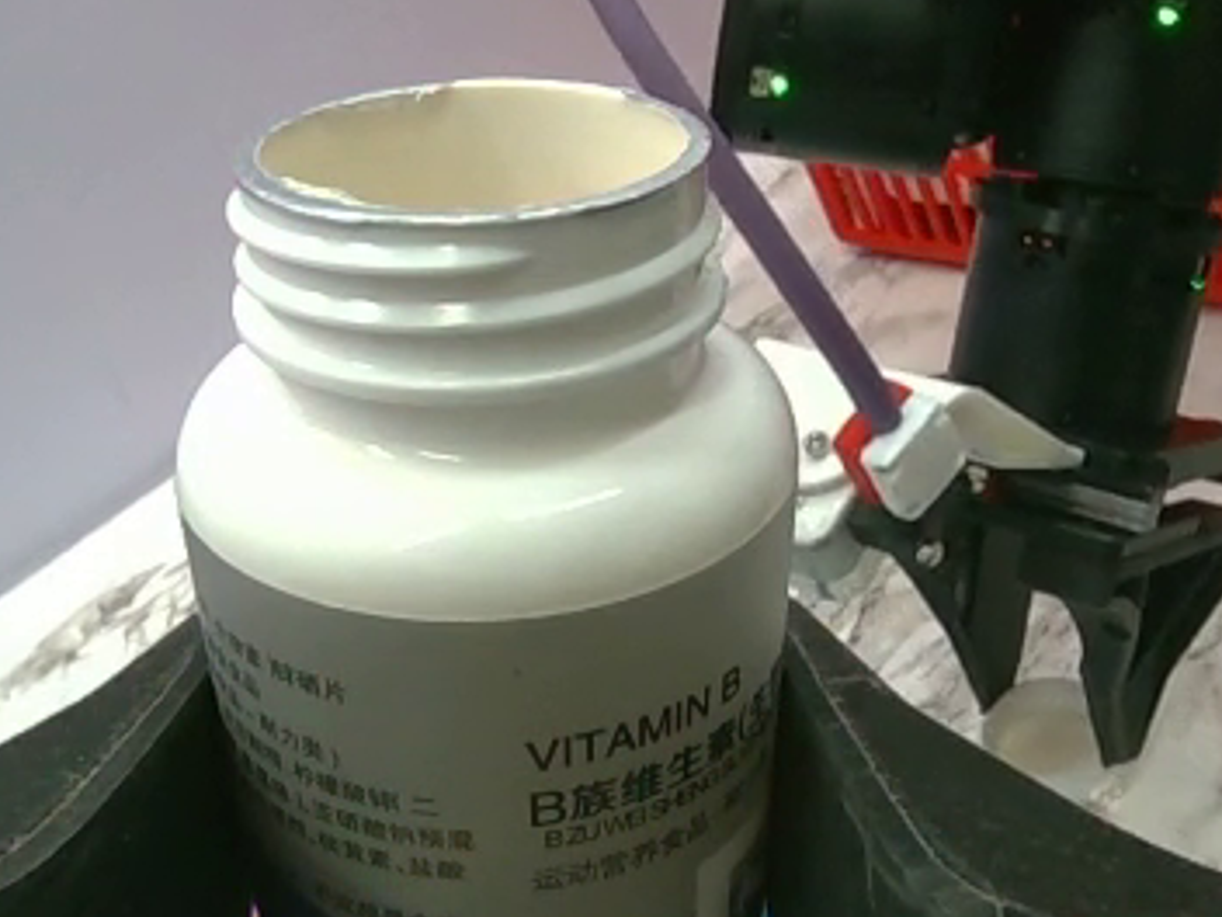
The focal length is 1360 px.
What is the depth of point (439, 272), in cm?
8.7
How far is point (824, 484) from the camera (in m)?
0.278
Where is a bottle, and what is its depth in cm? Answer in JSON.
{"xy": [491, 460], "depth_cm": 9.3}
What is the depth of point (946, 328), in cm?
63.2
